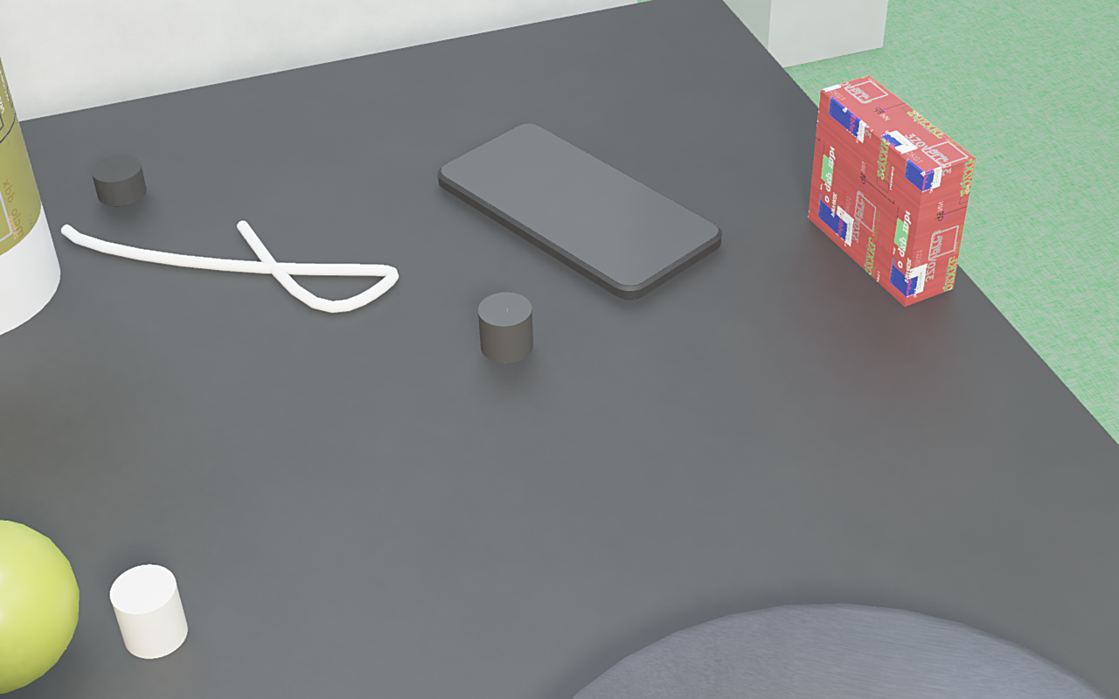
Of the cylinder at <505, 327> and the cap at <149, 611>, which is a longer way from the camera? cylinder
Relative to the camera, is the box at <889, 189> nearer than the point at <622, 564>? nope
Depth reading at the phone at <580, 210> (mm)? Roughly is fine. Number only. 794
